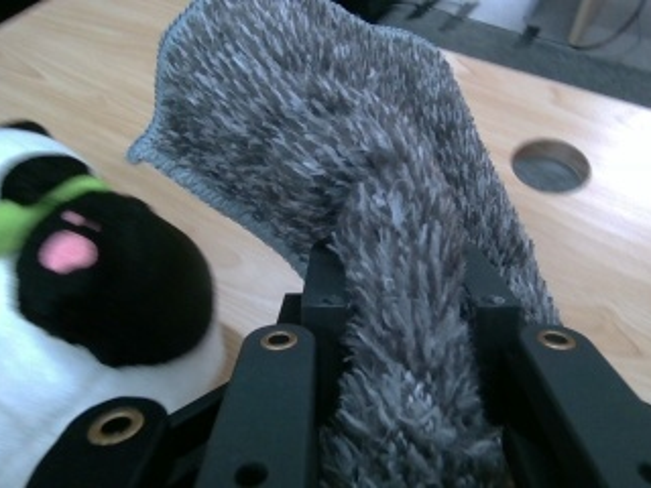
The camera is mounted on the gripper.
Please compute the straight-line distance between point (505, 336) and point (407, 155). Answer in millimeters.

Best guess: 39 mm.

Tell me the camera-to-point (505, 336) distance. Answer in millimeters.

74 mm.

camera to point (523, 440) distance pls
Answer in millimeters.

Approximately 65 mm.

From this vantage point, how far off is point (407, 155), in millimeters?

The depth is 88 mm.

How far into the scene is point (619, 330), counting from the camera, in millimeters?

216 mm or so.

